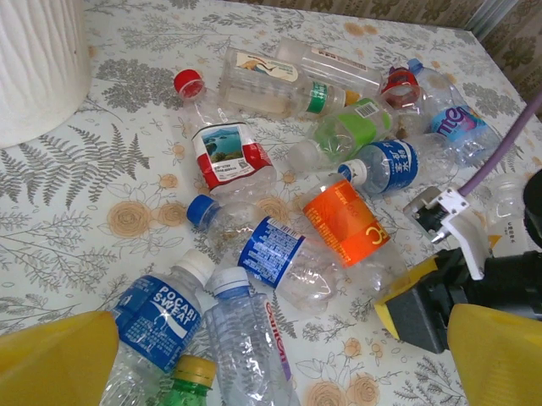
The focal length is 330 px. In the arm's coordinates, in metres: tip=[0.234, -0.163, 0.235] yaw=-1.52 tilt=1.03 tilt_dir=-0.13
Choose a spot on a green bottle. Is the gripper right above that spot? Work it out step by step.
Green bottle: pixel (190, 381)
Where the gripper would land: (207, 374)
Offset right in the image ≈ -0.011 m
Offset up in the image ≈ -0.005 m
Image right, in the arm's axes = (cos(yaw), sin(yaw)) = (cos(-1.52), sin(-1.52)) = (0.051, -0.999)
Image up, in the arm's axes = (-sin(yaw), cos(yaw)) = (0.999, 0.051)
Move = offset right × image right + offset up × image up = -0.011 × (0.051, -0.999) + (-0.005) × (0.999, 0.051) = (-0.006, 0.011) m
Goal = tip + move = (0.234, -0.163) + (-0.006, 0.011) = (0.228, -0.152) m
Distance to move = √((-0.006)² + 0.011²) = 0.013 m
Lined up (within 0.02 m)? 0.013 < 0.02, so yes
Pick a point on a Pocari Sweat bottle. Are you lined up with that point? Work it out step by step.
Pocari Sweat bottle: pixel (157, 321)
Where the gripper would land: (207, 374)
Offset right in the image ≈ -0.040 m
Offset up in the image ≈ 0.031 m
Image right, in the arm's axes = (cos(yaw), sin(yaw)) = (cos(-1.52), sin(-1.52)) = (0.051, -0.999)
Image up, in the arm's axes = (-sin(yaw), cos(yaw)) = (0.999, 0.051)
Move = offset right × image right + offset up × image up = -0.040 × (0.051, -0.999) + 0.031 × (0.999, 0.051) = (0.029, 0.042) m
Goal = tip + move = (0.234, -0.163) + (0.029, 0.042) = (0.263, -0.121) m
Distance to move = √(0.029² + 0.042²) = 0.051 m
Lined up (within 0.02 m)? 0.051 ≥ 0.02, so no
